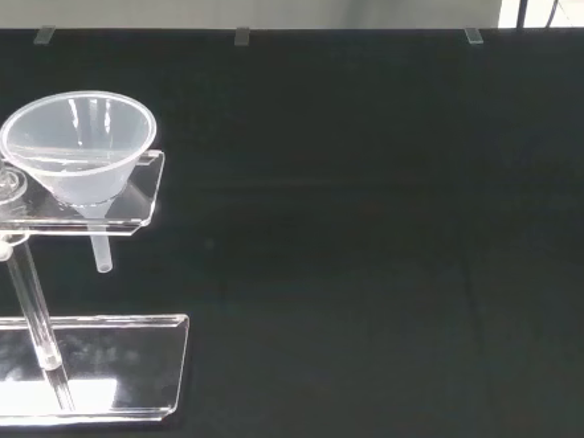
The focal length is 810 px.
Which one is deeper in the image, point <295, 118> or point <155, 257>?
Point <295, 118>.

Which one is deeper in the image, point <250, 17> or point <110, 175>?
Point <250, 17>.

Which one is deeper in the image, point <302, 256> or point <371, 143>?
Point <371, 143>.

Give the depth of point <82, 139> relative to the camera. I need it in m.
0.506 m.

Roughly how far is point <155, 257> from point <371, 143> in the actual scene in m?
0.264 m.

